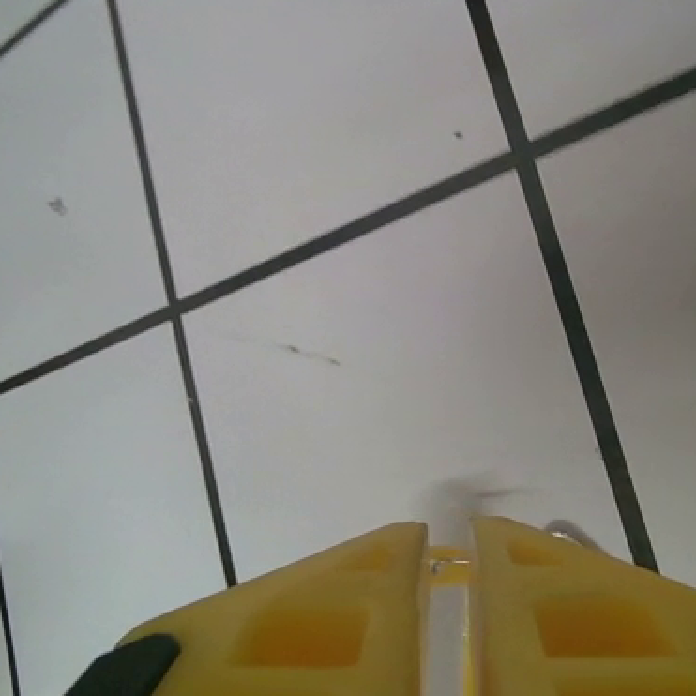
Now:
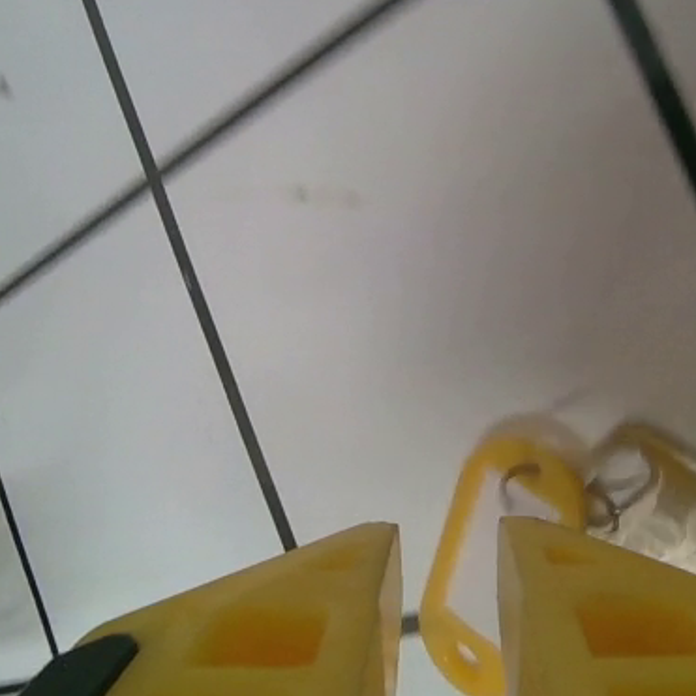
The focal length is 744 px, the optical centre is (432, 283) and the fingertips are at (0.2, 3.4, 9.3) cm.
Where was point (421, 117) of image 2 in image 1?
[396, 307]
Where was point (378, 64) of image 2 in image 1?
[369, 260]
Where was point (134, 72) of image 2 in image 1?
[171, 222]
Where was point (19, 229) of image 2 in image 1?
[51, 326]
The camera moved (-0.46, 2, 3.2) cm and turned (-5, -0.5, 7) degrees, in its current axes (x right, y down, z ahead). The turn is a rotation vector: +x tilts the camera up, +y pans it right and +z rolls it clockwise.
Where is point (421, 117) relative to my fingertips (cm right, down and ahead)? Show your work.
Match in image 1: (396, 307)
Lens distortion: small
With the camera's turn undone = (396, 307) rotated by (5, 0.5, -7) degrees = (402, 246)
Parallax in y = 246 - 117 = 129 px
Pixels from centre = 246 - 283 = -37 px
Depth = (focal length * move down - pixels from centre * move ahead) / parallax = (744 * 2 - (-37) * 3.2) / 129 = (1488 - (-118.4)) / 129 = 1606.4 / 129 = 12.5 cm
Right of the camera = (x - centre x) * depth / focal length = (421 - 432) * 12.5 / 744 = -0.2 cm
Down from the camera = (y - centre y) * depth / focal length = (117 - 283) * 12.5 / 744 = -2.8 cm
From the fingertips = (right, down, depth) - fingertips = (-0.2, -2.8, 12.5) - (0.2, 3.4, 9.3) = (-0.4, -6.2, 3.2) cm
Between the fingers? no
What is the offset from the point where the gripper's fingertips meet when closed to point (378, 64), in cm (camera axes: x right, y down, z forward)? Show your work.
Match in image 1: (369, 260)
Lens distortion: small
With the camera's turn undone = (369, 260) rotated by (5, 0.5, -7) degrees = (369, 202)
Parallax in y = 202 - 64 = 138 px
Pixels from centre = 202 - 283 = -81 px
Depth = (focal length * move down - pixels from centre * move ahead) / parallax = (744 * 2 - (-81) * 3.2) / 138 = (1488 - (-259.2)) / 138 = 1747.2 / 138 = 12.7 cm
Right of the camera = (x - centre x) * depth / focal length = (378 - 432) * 12.7 / 744 = -0.9 cm
Down from the camera = (y - centre y) * depth / focal length = (64 - 283) * 12.7 / 744 = -3.7 cm
From the fingertips = (right, down, depth) - fingertips = (-0.9, -3.7, 12.7) - (0.2, 3.4, 9.3) = (-1.1, -7.1, 3.4) cm
Between the fingers? no
